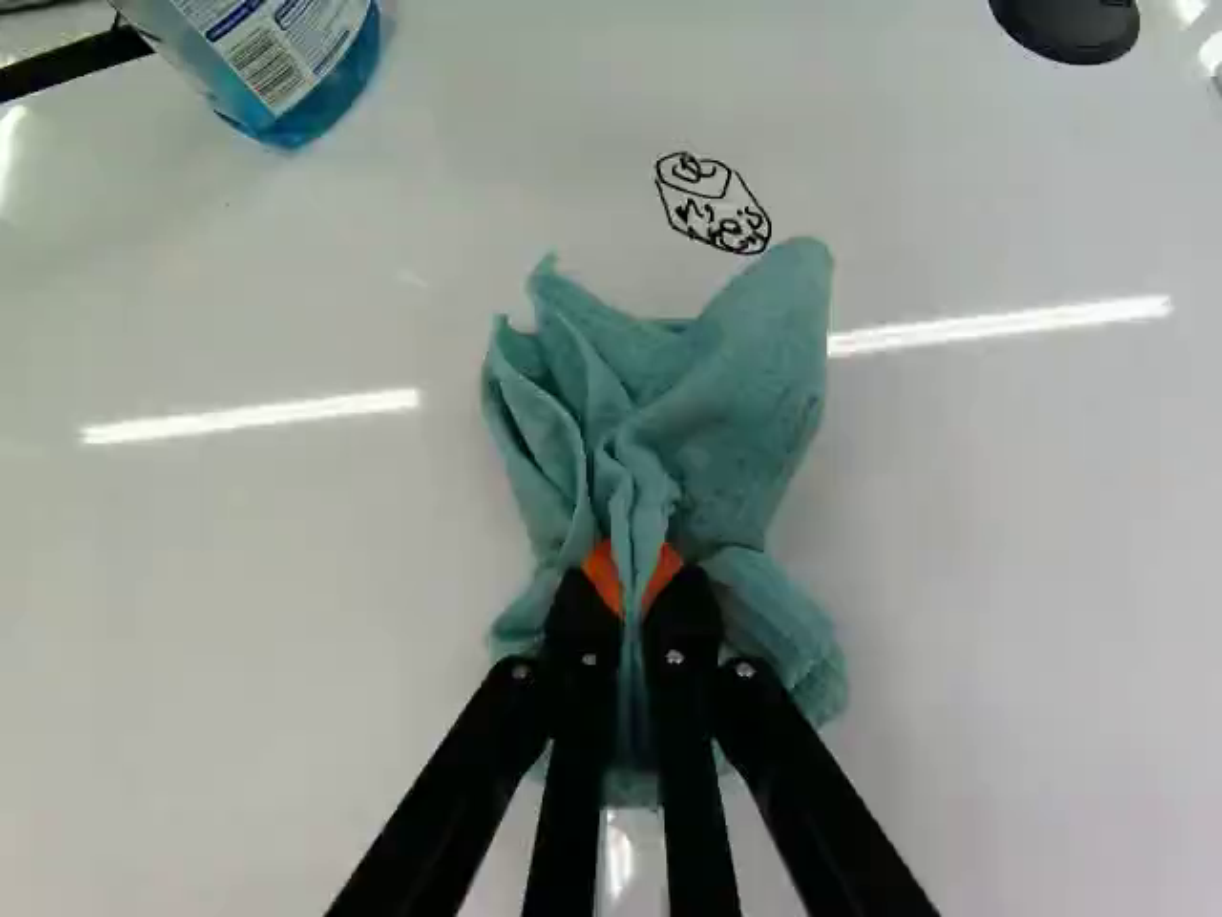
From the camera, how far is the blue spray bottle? 0.229 m.
